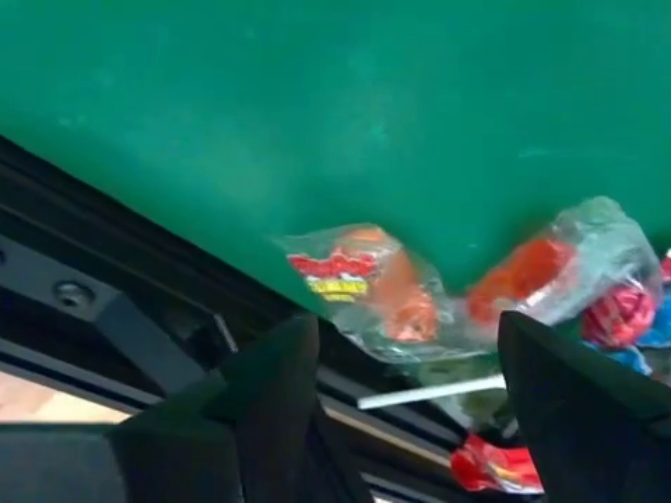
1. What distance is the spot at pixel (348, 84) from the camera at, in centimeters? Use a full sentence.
The spot at pixel (348, 84) appears at a camera distance of 10.6 cm.
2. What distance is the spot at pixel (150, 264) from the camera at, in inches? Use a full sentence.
The spot at pixel (150, 264) lies at roughly 5.2 in from the camera.
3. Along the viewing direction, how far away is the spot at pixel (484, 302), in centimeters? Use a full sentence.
Measured from the camera, the spot at pixel (484, 302) is 13.9 cm away.
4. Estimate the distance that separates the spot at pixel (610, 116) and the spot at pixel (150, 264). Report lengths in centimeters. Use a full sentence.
Measured point to point, the spot at pixel (610, 116) and the spot at pixel (150, 264) are 12.8 cm apart.
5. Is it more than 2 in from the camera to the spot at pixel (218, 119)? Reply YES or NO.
YES
